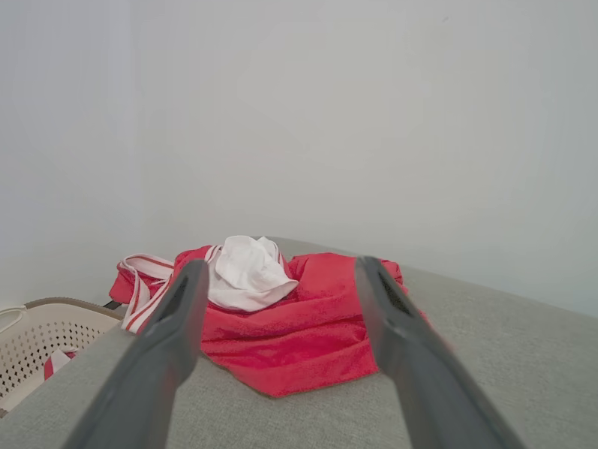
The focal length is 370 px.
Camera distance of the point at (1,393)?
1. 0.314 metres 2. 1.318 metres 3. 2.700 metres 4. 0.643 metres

4. 0.643 metres

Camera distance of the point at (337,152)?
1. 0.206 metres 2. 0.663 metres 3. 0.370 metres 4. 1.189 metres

2. 0.663 metres

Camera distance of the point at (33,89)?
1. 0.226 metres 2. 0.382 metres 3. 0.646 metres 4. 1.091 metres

3. 0.646 metres

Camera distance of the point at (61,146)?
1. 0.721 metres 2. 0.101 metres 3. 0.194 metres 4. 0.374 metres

1. 0.721 metres

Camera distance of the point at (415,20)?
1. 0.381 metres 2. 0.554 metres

2. 0.554 metres

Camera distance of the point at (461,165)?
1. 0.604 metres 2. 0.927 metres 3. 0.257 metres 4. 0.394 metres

1. 0.604 metres

